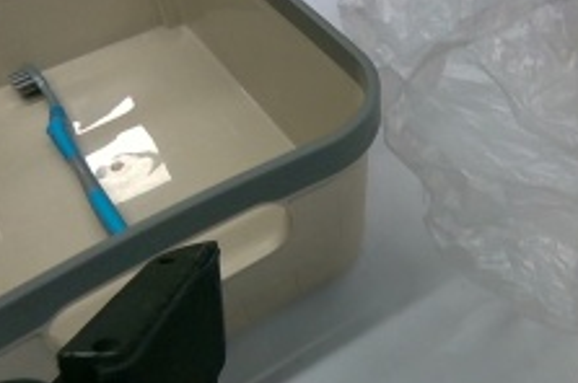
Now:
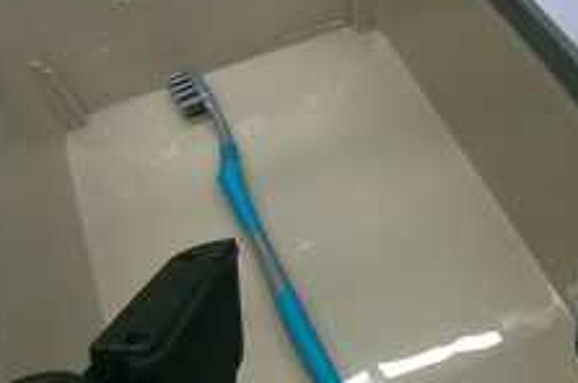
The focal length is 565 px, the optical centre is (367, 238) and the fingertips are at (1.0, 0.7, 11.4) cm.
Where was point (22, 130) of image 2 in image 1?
out of view
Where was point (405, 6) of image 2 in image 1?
[204, 6]
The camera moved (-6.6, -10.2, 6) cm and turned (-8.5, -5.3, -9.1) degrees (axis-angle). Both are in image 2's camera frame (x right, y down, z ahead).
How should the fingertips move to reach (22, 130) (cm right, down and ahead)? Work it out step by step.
Same point in image 1: out of view, so can't triangulate
Depth by eye: about 23.4 cm
Right of the camera: about -14.5 cm
Down from the camera: about -4.5 cm
From the fingertips = (right, down, depth) - fingertips = (-14.5, -4.5, 23.4) - (1.0, 0.7, 11.4) = (-15.5, -5.2, 12.0) cm
Would the fingertips close on that exact spot? no
